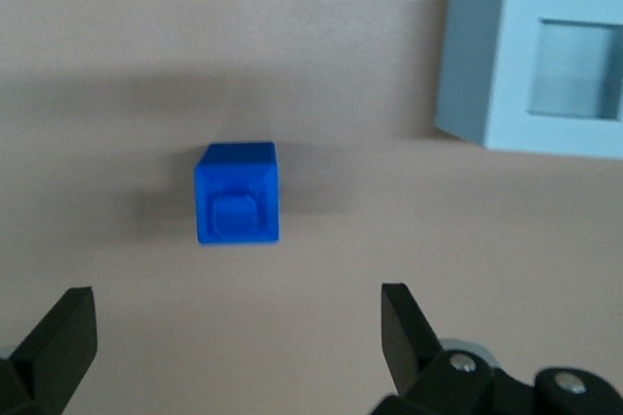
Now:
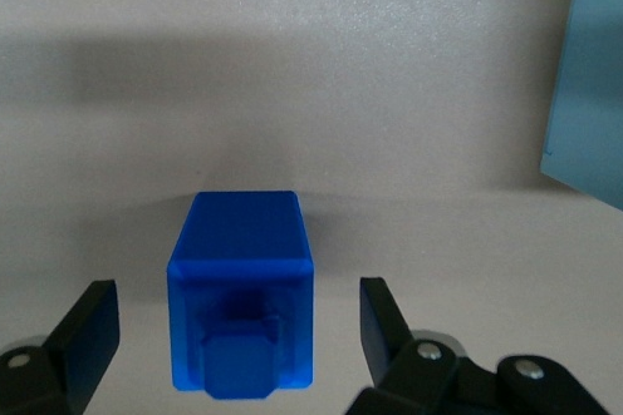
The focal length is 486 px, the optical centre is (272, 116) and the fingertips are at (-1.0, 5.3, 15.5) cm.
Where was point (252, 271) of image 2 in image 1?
[242, 168]
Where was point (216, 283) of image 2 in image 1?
[221, 177]
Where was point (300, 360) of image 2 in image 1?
[270, 222]
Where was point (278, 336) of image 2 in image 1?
[256, 200]
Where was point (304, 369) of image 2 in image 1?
[273, 228]
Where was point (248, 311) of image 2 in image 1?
[240, 190]
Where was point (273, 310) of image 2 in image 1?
[254, 189]
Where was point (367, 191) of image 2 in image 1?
[320, 141]
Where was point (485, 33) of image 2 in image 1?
[392, 36]
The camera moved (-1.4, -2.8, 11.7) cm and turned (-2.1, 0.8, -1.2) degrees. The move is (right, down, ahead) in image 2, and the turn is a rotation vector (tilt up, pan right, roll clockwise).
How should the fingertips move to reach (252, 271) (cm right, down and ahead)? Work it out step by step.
In image 1: (242, 168)
Lens distortion: small
Corrected for the turn = (242, 168) rotated by (2.1, -0.8, 1.2) degrees = (234, 149)
Parallax in y = 149 - 271 = -122 px
Pixels from centre = 149 - 116 = 33 px
Depth = (focal length × move down - pixels from centre × move ahead) / parallax = (486 × (-2.8) - 33 × 11.7) / (-122) = (-1360.8 - 386.1) / (-122) = -1746.9 / (-122) = 14.3 cm
Right of the camera = (x - centre x) × depth / focal length = (252 - 272) × 14.3 / 486 = -0.6 cm
Down from the camera = (y - centre y) × depth / focal length = (271 - 116) × 14.3 / 486 = 4.6 cm
From the fingertips = (right, down, depth) - fingertips = (-0.6, 4.6, 14.3) - (-1.0, 5.3, 15.5) = (0.4, -0.7, -1.2) cm
Between the fingers? yes
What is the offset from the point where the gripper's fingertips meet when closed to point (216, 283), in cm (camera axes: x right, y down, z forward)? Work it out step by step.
In image 1: (221, 177)
Lens distortion: small
Corrected for the turn = (221, 177) rotated by (2.1, -0.8, 1.2) degrees = (213, 158)
Parallax in y = 158 - 283 = -125 px
Pixels from centre = 158 - 116 = 42 px
Depth = (focal length × move down - pixels from centre × move ahead) / parallax = (486 × (-2.8) - 42 × 11.7) / (-125) = (-1360.8 - 491.4) / (-125) = -1852.2 / (-125) = 14.8 cm
Right of the camera = (x - centre x) × depth / focal length = (216 - 272) × 14.8 / 486 = -1.7 cm
Down from the camera = (y - centre y) × depth / focal length = (283 - 116) × 14.8 / 486 = 5.1 cm
From the fingertips = (right, down, depth) - fingertips = (-1.7, 5.1, 14.8) - (-1.0, 5.3, 15.5) = (-0.7, -0.2, -0.7) cm
Between the fingers? yes
